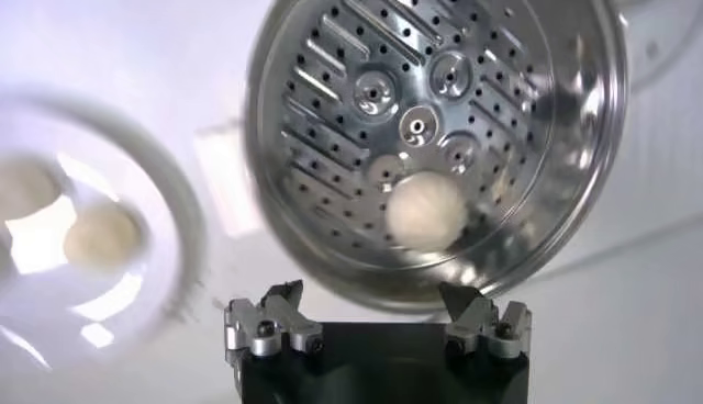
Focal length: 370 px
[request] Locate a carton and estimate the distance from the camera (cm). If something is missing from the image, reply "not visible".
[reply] not visible
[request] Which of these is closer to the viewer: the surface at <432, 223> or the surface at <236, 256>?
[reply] The surface at <432, 223> is nearer the lens.
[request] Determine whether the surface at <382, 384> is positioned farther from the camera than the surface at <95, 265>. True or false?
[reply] False
